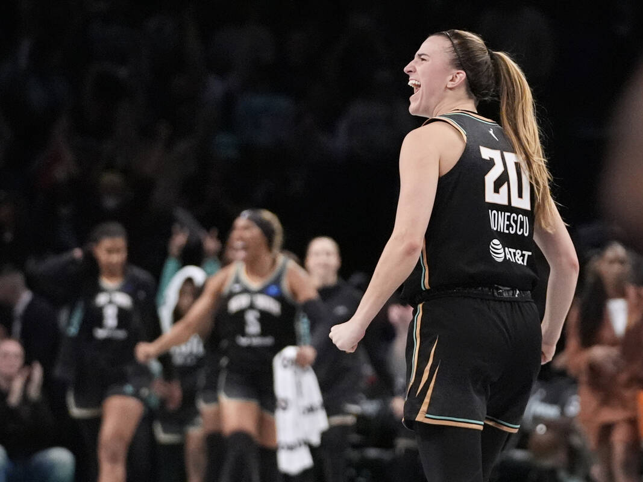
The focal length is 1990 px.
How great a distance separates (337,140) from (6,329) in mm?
5284

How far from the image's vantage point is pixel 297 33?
22.9 m

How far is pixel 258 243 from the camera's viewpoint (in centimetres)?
1368

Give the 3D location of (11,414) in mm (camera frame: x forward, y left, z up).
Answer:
(14699, 2290, -1281)

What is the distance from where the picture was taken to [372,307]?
5062 mm

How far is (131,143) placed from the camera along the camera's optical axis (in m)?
21.3

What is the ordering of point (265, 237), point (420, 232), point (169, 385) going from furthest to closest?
point (169, 385)
point (265, 237)
point (420, 232)

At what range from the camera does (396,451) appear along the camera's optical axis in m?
16.8

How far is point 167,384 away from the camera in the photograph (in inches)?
667

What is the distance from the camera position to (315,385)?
13.1 m

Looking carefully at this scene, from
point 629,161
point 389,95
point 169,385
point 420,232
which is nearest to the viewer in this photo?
point 629,161

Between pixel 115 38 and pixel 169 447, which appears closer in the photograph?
pixel 169 447

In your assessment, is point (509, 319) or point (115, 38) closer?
point (509, 319)

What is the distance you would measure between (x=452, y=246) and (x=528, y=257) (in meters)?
0.38

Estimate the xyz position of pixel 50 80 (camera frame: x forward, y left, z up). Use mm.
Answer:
(22588, 3074, 1825)

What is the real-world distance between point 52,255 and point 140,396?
4.34 metres

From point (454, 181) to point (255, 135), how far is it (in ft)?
54.6

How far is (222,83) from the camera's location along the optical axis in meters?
22.2

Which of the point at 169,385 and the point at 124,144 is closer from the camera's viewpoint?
the point at 169,385

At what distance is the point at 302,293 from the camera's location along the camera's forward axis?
44.8 feet

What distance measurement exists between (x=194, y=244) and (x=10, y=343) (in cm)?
476

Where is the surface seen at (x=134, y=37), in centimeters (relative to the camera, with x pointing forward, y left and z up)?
(2321, 219, 238)

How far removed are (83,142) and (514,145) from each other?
52.7ft
